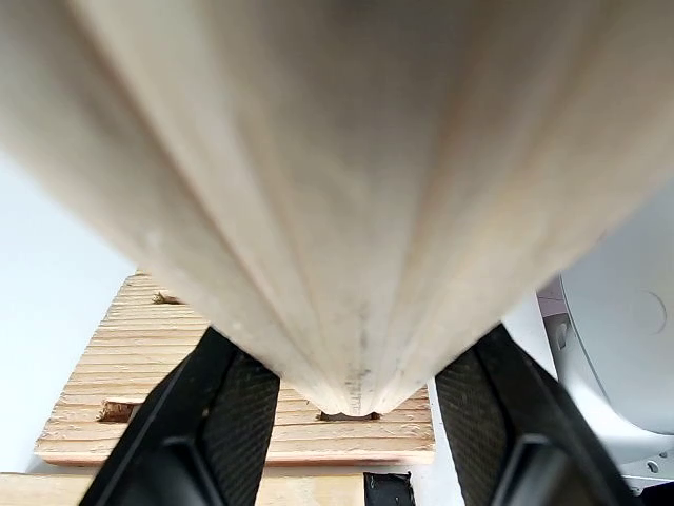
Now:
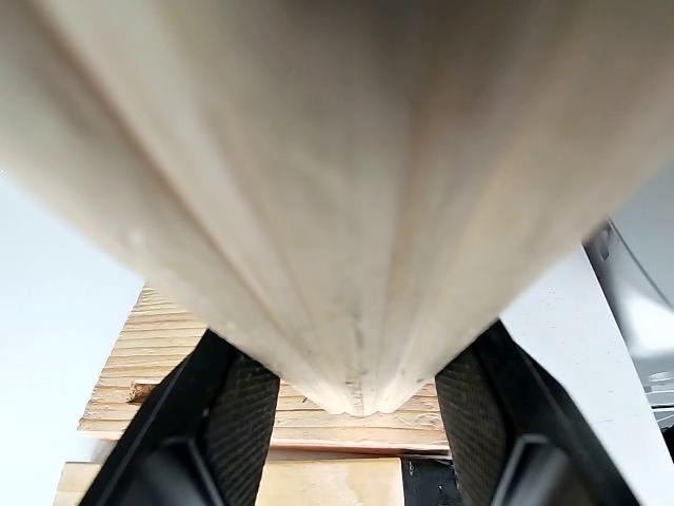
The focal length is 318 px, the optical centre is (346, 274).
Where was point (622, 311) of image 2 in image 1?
hidden
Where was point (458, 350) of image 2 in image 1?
on the gripper
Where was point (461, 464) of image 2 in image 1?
on the gripper
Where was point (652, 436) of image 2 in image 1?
out of view
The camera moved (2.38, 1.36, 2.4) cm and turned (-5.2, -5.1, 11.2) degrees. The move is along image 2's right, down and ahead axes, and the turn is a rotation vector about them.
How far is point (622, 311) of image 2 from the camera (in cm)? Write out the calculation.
In image 1: hidden, so can't triangulate
Estimated depth ≈ 19.7 cm
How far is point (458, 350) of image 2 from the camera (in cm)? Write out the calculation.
In image 1: it moves with the camera, so can't triangulate
Estimated depth ≈ 7.0 cm
